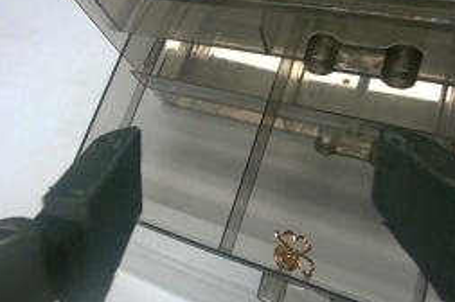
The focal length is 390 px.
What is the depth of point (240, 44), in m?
0.15
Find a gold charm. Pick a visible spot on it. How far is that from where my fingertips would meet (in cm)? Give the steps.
Where the fingertips would meet: at (253, 153), depth ~ 11.2 cm
Gold charm: at (290, 257), depth ~ 18.7 cm
Forward = object depth - fingertip depth = 18.7 - 11.2 = 7.5 cm
Right of the fingertips ~ 2.4 cm
Down from the fingertips ~ 5.5 cm
Total distance = sqrt(forward**2 + right**2 + down**2) = sqrt(7.5**2 + 2.4**2 + 5.5**2) = 9.6 cm
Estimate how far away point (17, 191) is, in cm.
24.8
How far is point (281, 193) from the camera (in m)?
0.20
